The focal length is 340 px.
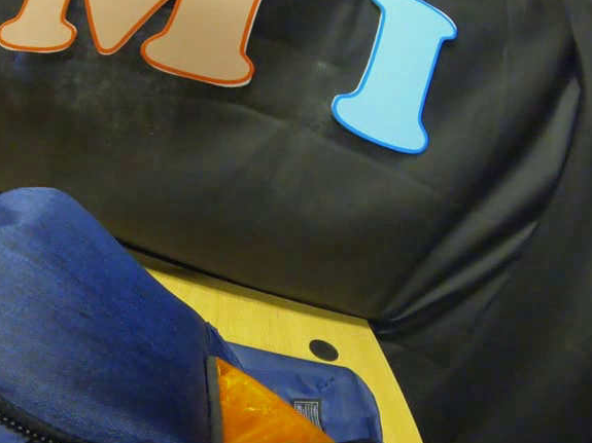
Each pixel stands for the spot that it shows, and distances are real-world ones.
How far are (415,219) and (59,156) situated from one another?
572 mm

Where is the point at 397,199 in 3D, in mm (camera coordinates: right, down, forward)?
(165, -38, 512)

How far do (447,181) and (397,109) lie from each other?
0.530 ft

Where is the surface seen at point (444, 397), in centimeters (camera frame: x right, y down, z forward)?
(42.4, 49.6, 68.7)

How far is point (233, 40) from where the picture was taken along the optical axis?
0.367 metres

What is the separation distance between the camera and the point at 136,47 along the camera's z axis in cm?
33.7

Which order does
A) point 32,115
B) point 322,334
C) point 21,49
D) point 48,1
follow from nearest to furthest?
point 48,1 < point 21,49 < point 32,115 < point 322,334

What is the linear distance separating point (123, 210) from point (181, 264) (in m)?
0.141

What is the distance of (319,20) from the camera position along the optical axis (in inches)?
14.95

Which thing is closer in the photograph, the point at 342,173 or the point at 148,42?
the point at 148,42

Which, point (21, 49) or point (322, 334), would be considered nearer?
point (21, 49)

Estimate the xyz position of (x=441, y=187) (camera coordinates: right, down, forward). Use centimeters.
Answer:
(24.8, -6.2, 52.0)

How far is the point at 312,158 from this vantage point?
46.0 cm

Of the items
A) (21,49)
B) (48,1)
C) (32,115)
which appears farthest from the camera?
(32,115)

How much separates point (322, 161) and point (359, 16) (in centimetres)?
25.5

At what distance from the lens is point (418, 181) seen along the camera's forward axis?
0.506m

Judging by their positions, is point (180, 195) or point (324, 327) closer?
point (180, 195)

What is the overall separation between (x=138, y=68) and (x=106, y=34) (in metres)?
0.072

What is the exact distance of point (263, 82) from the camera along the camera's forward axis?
404 millimetres

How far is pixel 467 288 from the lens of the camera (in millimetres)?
625

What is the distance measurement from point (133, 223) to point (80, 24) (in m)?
0.344

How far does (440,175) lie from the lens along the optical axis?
510mm

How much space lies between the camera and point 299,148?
45.1 centimetres
